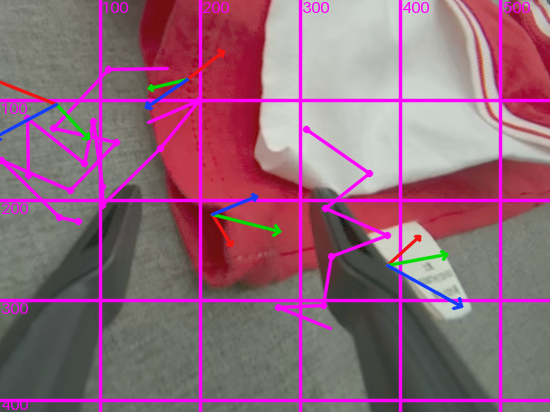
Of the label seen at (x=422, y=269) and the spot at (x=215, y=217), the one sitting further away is the label seen at (x=422, y=269).
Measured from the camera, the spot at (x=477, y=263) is 0.191 metres away.
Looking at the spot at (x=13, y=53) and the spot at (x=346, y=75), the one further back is the spot at (x=346, y=75).
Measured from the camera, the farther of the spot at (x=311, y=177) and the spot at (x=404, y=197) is the spot at (x=404, y=197).
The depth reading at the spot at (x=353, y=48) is 0.131 metres.
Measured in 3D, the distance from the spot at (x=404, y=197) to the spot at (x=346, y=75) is 0.053 metres.
